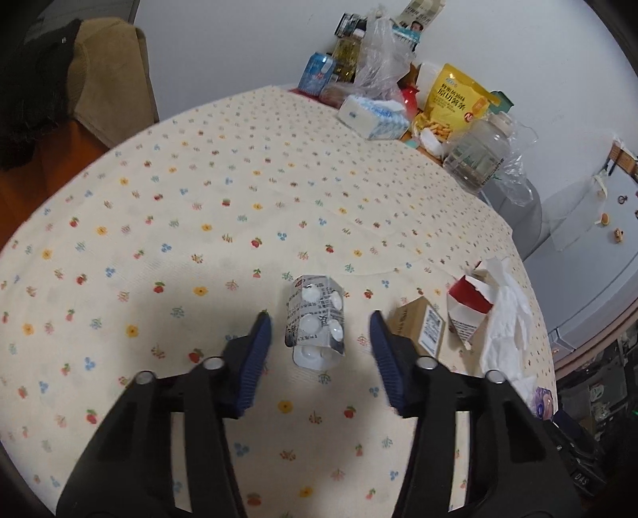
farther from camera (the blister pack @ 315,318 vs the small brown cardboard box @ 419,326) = The small brown cardboard box.
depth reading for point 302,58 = 73.9 centimeters.
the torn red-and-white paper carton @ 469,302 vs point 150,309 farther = The torn red-and-white paper carton @ 469,302.
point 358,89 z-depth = 47.6 centimeters.
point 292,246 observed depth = 18.0 centimeters.
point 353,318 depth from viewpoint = 16.1 centimeters.
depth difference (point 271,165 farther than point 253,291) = 9.4 centimeters.
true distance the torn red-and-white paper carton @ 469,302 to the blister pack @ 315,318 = 16.0 centimeters.
